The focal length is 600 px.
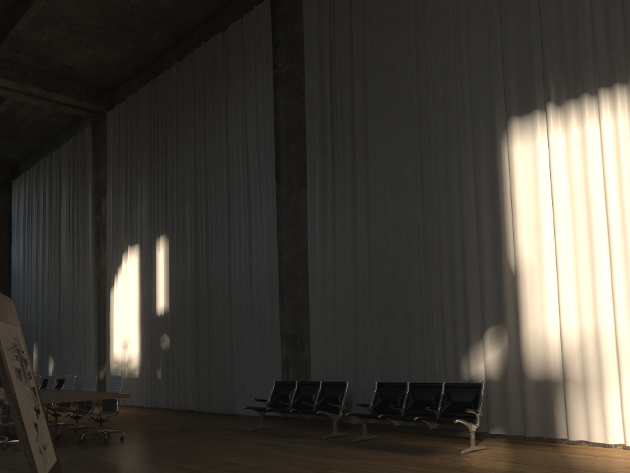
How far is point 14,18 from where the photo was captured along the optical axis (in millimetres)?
14198

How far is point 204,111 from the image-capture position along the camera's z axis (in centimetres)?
1449

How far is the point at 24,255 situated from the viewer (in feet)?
75.0

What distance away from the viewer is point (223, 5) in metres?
14.6

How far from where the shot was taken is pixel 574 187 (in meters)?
7.77

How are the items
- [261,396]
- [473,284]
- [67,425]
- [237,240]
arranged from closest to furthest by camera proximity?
[473,284], [67,425], [261,396], [237,240]

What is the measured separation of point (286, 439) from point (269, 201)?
17.2ft

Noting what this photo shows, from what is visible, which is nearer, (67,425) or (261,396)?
(67,425)

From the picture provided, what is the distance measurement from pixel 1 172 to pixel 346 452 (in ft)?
73.7

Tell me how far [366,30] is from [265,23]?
300 centimetres

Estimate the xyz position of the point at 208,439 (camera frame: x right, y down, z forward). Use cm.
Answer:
(-167, 315, 906)

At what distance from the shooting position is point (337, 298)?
1062 cm

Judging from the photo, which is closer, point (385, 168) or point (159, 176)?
point (385, 168)

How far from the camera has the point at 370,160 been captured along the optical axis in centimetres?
1047

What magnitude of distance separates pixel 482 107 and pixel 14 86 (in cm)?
1347

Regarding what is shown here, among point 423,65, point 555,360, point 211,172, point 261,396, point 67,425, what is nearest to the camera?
point 555,360

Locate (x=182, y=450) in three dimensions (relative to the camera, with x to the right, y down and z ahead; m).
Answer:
(-1.82, 2.92, 7.93)

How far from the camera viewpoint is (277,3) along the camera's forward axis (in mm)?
13122

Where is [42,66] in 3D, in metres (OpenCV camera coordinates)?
(-7.46, -4.59, 17.09)

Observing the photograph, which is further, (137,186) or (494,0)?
(137,186)

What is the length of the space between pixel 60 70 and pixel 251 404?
11184mm

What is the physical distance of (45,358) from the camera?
20497 millimetres

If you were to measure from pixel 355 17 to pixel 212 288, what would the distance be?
20.7 ft
